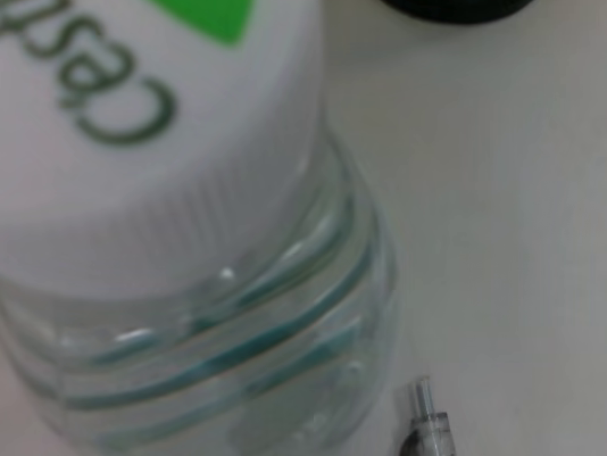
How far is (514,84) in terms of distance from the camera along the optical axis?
0.248 m

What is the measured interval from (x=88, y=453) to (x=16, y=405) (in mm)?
27

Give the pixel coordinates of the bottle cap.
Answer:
[122,99]

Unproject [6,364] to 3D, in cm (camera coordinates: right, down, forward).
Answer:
(-9.1, 4.2, 21.4)

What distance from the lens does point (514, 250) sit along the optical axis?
0.742ft

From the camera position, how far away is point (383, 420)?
0.207m

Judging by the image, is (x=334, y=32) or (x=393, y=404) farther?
(x=334, y=32)

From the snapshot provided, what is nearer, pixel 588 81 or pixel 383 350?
pixel 383 350

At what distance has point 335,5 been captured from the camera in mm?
260

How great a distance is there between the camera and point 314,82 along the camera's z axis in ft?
0.804

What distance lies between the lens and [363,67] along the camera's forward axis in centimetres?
25.1

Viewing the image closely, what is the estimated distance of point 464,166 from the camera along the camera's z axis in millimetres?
237

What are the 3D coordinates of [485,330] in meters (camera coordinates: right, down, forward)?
(0.057, 0.032, 0.217)

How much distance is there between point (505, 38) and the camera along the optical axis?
255mm

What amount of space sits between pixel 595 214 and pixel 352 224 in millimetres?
80

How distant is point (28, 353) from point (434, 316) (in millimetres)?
126

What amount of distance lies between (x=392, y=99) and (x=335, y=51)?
28mm
